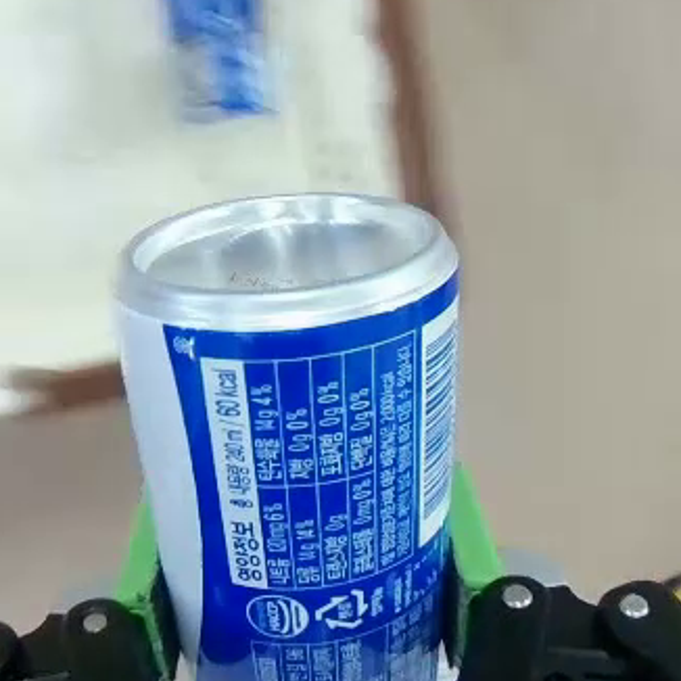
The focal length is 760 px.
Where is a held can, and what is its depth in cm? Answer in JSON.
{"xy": [295, 473], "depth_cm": 9.8}
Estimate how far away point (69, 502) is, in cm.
46.5
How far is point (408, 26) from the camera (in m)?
0.228
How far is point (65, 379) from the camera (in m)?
0.241
